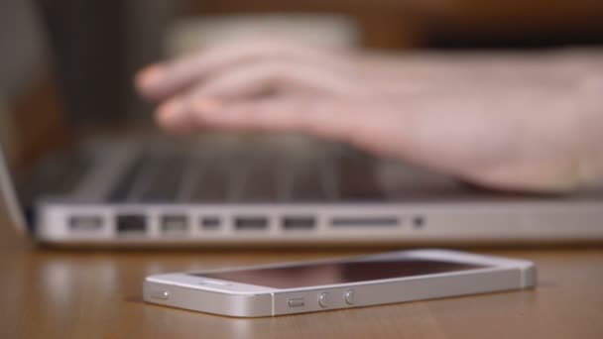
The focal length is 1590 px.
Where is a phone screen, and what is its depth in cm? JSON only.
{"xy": [339, 273], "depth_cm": 52.4}
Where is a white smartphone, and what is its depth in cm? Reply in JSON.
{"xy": [337, 282], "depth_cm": 51.1}
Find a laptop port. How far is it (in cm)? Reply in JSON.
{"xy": [365, 221], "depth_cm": 63.1}
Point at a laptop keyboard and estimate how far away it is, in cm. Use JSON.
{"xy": [248, 178], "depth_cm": 70.4}
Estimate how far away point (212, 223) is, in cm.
62.9
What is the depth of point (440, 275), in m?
0.524
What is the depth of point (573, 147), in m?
0.646
